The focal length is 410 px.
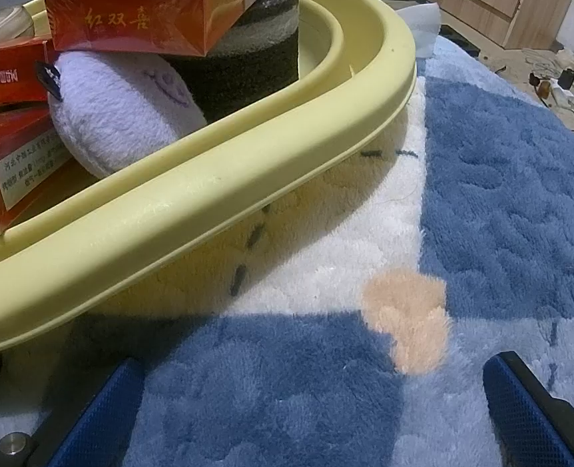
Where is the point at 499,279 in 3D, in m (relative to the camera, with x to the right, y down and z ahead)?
(0.072, 0.016, 0.128)

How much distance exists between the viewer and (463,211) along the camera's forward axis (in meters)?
0.149

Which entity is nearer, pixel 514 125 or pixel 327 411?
pixel 327 411

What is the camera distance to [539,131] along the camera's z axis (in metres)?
0.188

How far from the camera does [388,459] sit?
0.313 feet

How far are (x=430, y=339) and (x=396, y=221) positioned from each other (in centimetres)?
4.6

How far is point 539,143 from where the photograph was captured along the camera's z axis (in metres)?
0.180

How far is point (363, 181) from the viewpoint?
6.15 inches

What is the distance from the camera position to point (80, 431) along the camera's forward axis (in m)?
0.072

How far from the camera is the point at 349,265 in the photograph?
13.4 centimetres

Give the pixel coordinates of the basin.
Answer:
(150, 217)

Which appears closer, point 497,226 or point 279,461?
point 279,461

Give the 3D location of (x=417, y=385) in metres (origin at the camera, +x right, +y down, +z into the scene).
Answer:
(0.037, 0.044, 0.110)

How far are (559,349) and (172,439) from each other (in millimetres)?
122

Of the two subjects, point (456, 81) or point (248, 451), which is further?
point (456, 81)

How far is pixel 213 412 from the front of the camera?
0.334 feet

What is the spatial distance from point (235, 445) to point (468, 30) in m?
1.671
